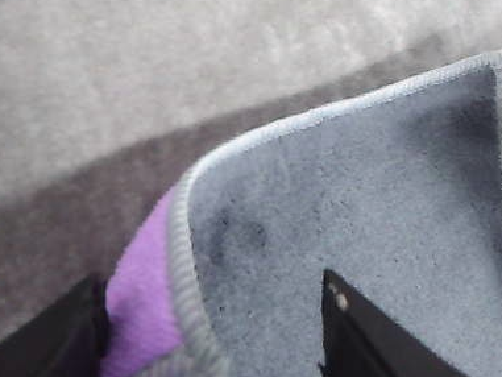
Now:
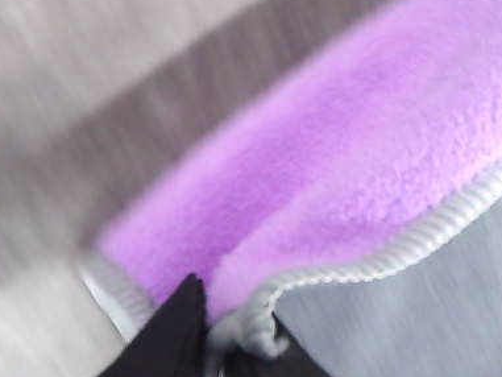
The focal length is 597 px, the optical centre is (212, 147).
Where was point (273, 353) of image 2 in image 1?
on the gripper
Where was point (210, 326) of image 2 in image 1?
on the gripper
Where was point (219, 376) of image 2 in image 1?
on the gripper
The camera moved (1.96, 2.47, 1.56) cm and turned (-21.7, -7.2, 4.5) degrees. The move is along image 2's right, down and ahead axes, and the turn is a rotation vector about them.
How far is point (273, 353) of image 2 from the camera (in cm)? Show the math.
In image 1: it moves with the camera, so can't triangulate
Estimated depth ≈ 9.0 cm
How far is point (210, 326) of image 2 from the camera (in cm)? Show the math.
In image 1: it moves with the camera, so can't triangulate
Estimated depth ≈ 10.5 cm
